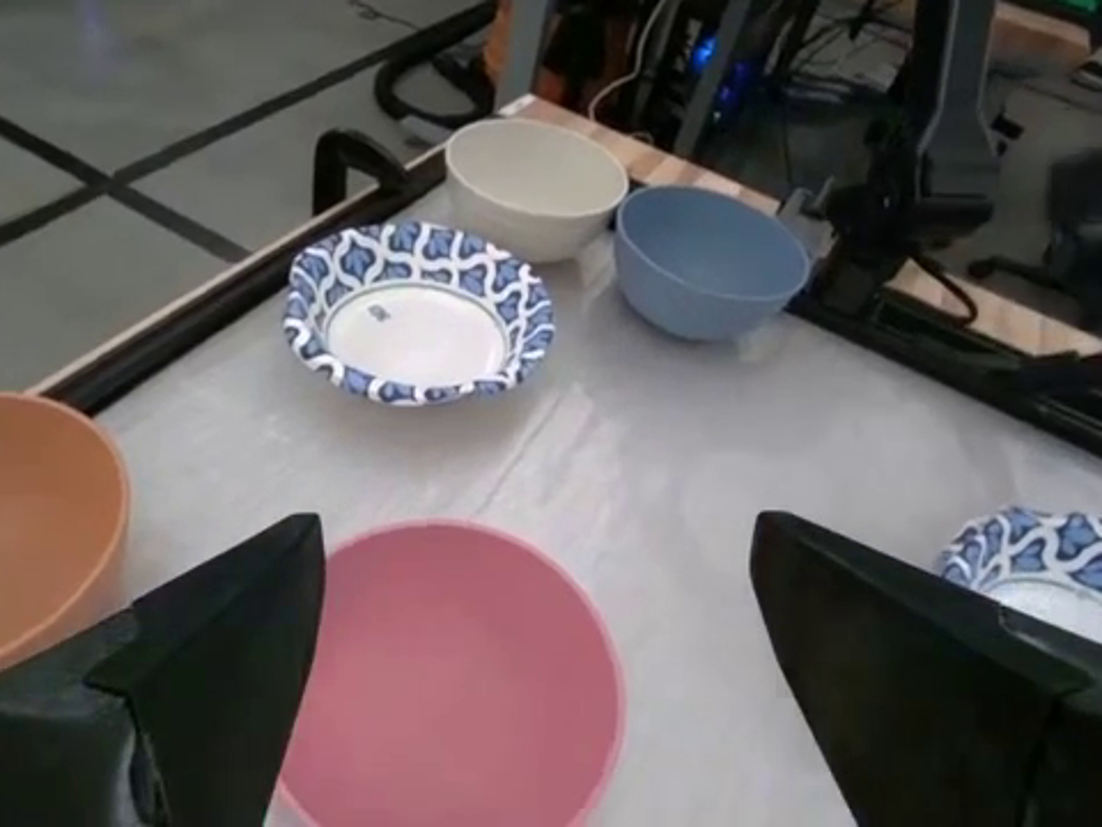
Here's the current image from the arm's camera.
- true width of the blue bowl at pixel (710, 260): 6 inches
- nearer the camera, the blue bowl at pixel (710, 260) or the pink bowl at pixel (460, 708): the pink bowl
